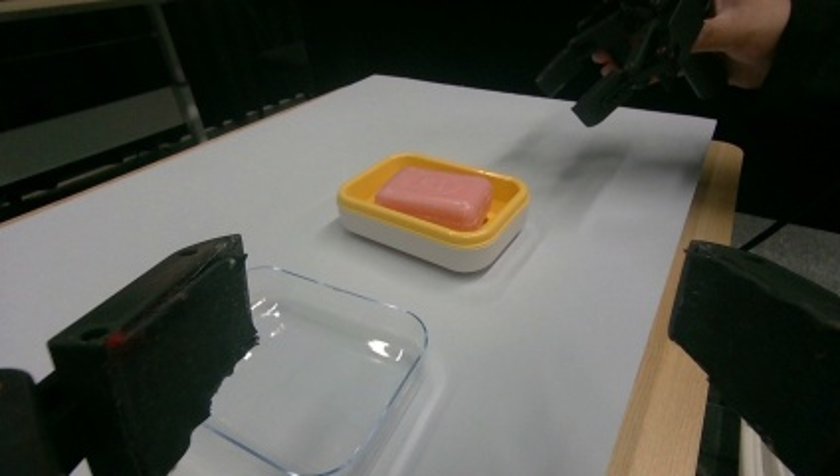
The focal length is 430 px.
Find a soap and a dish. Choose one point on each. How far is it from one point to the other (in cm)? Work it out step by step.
Soap: at (436, 197), depth ~ 30.2 cm
Dish: at (436, 242), depth ~ 28.4 cm
Difference in the image plane ~ 3.2 cm
Depth difference = 30.2 - 28.4 = 1.8 cm
Distance = sqrt(difference in the image plane**2 + depth difference**2) = sqrt(3.2**2 + 1.8**2) = 3.7 cm
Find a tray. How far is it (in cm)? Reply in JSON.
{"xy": [317, 377], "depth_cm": 23.1}
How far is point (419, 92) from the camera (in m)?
0.655
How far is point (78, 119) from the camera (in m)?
1.467
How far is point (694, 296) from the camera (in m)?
0.087
